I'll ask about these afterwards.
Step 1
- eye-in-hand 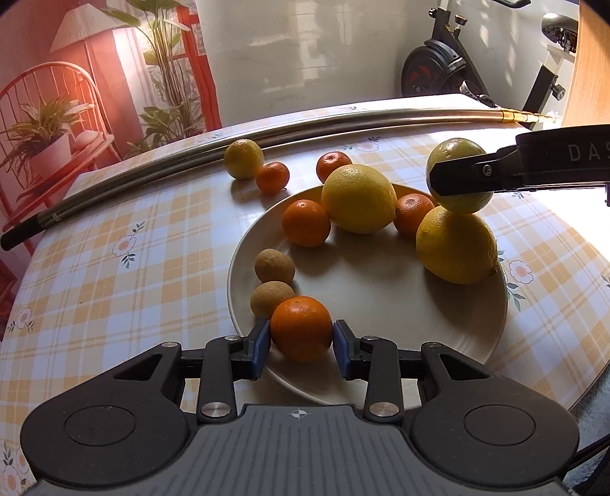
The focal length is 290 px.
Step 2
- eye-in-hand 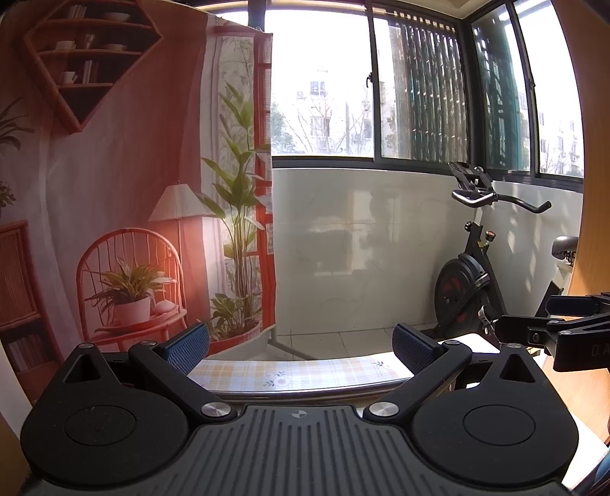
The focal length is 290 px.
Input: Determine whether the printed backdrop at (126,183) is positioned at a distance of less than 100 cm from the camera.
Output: Yes.
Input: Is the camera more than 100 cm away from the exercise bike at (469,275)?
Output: Yes.
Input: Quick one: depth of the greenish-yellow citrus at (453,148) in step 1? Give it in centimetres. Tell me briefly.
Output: Maybe 13.7 cm.
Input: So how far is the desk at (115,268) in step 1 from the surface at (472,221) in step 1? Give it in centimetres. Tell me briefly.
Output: ~31.4 cm
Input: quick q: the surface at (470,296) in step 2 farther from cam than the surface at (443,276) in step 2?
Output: No.
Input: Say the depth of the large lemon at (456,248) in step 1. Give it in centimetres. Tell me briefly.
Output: Roughly 16.3 cm.
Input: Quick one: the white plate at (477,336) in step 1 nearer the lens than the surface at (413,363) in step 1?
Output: No.
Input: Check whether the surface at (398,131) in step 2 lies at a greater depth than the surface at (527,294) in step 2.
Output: Yes.
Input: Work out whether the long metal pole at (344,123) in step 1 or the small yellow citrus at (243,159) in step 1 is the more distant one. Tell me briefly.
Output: The long metal pole, by depth.
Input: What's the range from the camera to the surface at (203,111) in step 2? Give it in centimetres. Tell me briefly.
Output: Approximately 93.6 cm.
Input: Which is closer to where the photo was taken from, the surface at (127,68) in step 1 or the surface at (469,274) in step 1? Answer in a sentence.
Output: The surface at (469,274) in step 1 is nearer the lens.
